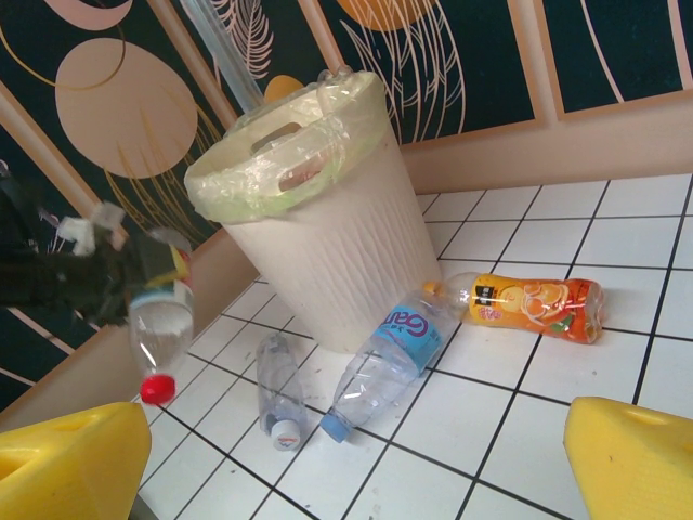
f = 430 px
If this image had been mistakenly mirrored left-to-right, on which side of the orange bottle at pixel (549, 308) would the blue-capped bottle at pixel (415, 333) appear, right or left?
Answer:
right
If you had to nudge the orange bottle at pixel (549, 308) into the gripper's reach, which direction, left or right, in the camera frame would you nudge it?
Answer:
left
